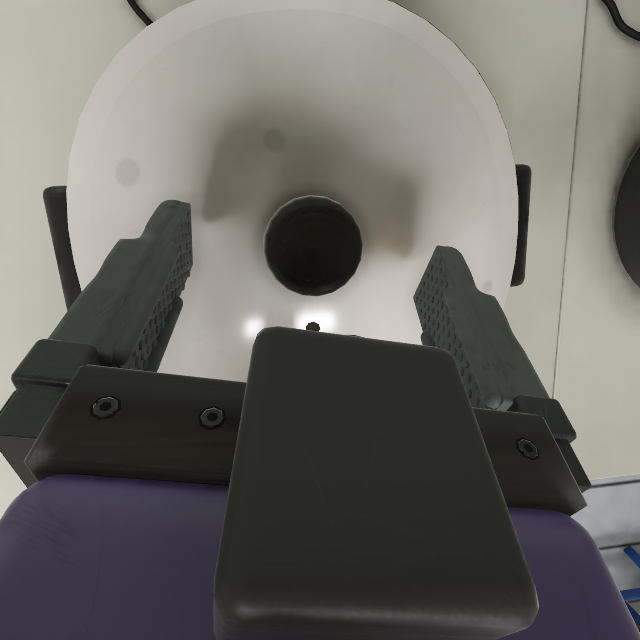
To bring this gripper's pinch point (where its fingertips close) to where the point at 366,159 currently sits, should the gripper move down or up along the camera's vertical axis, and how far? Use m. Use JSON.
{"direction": "up", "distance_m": 0.048}

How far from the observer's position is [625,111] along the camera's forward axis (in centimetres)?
40.0

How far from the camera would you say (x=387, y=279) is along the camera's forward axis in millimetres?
193

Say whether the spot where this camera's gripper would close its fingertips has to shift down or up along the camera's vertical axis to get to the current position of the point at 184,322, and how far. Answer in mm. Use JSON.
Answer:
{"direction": "down", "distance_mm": 28}

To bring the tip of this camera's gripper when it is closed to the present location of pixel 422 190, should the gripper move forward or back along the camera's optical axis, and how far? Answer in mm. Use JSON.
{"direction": "forward", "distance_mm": 33}

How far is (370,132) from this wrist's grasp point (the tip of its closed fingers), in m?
0.071

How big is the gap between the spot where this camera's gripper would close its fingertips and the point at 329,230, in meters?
0.012

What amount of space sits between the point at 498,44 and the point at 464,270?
362mm

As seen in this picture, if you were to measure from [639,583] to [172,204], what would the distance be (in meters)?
2.374

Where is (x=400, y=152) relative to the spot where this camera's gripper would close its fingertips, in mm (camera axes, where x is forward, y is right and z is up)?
(28, 41, 53)

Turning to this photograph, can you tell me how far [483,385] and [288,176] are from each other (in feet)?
0.412

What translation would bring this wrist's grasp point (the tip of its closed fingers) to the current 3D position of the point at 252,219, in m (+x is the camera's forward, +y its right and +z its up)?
(0.023, -0.028, 0.020)

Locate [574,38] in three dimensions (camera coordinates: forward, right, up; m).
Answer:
(0.379, 0.251, 0.278)

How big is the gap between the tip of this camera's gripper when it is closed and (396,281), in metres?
0.057

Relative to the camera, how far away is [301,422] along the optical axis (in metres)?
0.045

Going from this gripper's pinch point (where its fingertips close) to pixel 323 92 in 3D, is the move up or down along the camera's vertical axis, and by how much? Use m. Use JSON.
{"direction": "up", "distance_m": 0.078}

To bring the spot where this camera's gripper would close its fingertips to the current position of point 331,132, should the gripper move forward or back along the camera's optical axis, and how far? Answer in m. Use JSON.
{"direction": "forward", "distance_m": 0.020}

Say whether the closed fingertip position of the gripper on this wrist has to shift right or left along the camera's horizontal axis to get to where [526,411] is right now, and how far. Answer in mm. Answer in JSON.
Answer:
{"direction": "right", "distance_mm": 54}

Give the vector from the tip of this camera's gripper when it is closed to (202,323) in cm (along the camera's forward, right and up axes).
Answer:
(3.8, -5.6, -2.8)

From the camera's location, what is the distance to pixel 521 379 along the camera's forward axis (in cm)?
10.4
